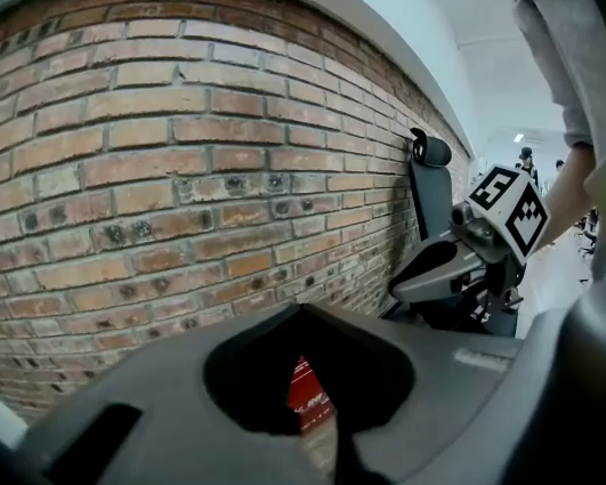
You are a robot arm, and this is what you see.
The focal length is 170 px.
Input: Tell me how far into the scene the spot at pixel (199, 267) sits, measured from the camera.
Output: 13.0 in
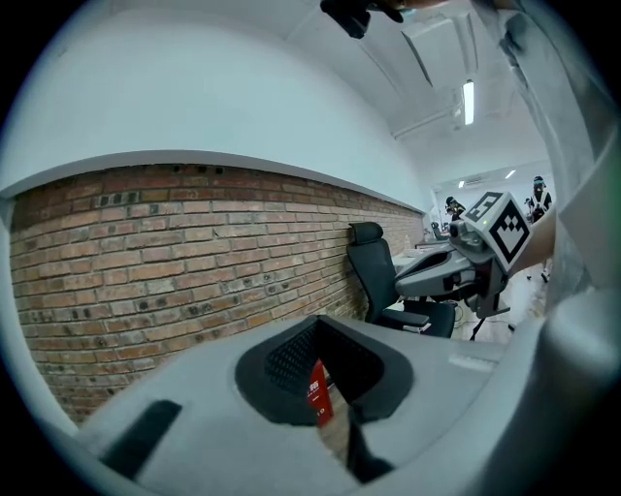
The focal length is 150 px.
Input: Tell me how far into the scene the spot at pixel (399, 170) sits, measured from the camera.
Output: 72.5 in
